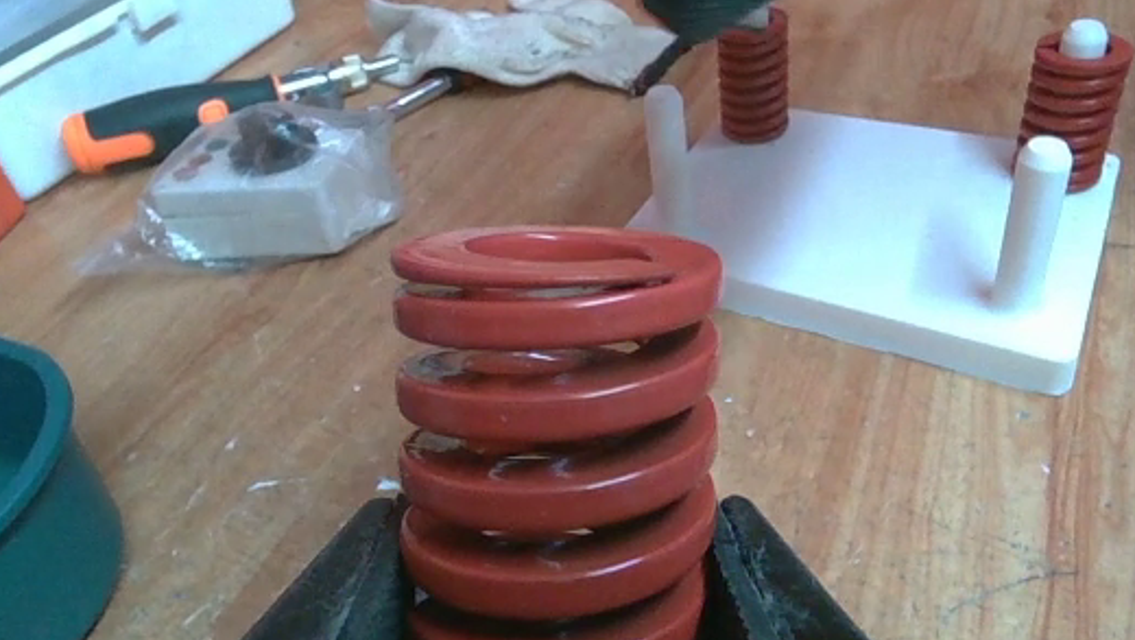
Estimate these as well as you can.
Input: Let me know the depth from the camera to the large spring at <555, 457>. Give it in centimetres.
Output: 7.3 cm from the camera.
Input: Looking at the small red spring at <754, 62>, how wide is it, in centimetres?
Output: Roughly 2.9 cm.
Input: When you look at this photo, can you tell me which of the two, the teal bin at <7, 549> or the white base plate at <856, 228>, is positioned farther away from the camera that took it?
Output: The white base plate is the more distant one.
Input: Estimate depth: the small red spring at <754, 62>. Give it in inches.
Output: Approximately 13.7 in.
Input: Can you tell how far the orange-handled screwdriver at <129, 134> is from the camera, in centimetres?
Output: I'd estimate 45.6 cm.
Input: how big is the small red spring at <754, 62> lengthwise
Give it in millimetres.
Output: I'd put the small red spring at <754, 62> at 51 mm.
